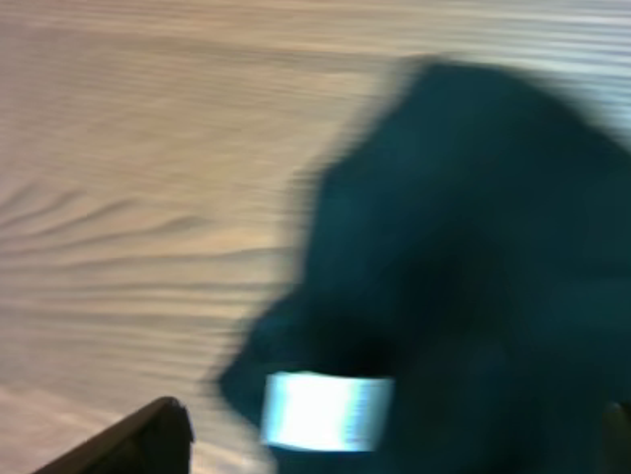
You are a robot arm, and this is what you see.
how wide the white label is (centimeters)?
3.8 centimeters
